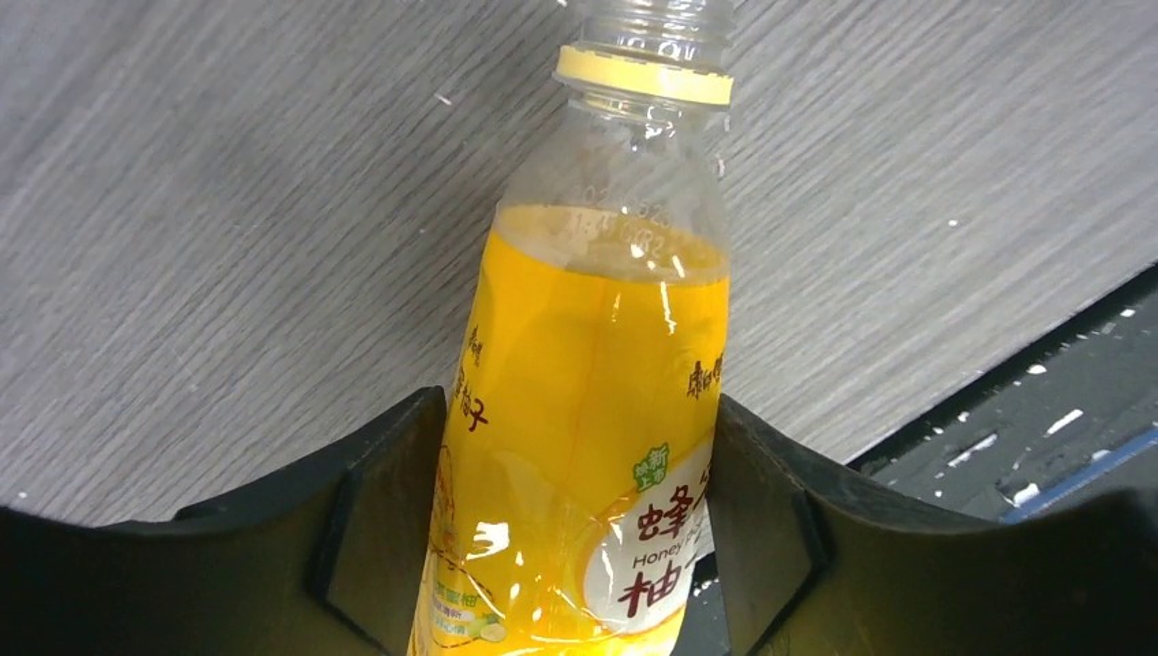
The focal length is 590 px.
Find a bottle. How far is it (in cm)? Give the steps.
Location: (568, 520)
Edge pixels: (472, 312), (723, 352)
Size in pixels = sqrt((723 - 472)^2 + (352 - 312)^2) = 254 px
Real size: about 5.0 cm
Distance = focal length * real size / size in pixels = 590 * 5.0 / 254 = 11.6 cm
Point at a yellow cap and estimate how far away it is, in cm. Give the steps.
Location: (605, 69)
Edge pixels: (559, 61), (729, 92)
Size in pixels = sqrt((729 - 559)^2 + (92 - 61)^2) = 173 px
Real size: about 3.3 cm
Distance = focal length * real size / size in pixels = 590 * 3.3 / 173 = 11.3 cm
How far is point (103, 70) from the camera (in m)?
0.128
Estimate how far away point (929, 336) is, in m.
0.185
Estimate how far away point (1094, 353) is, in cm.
19.5
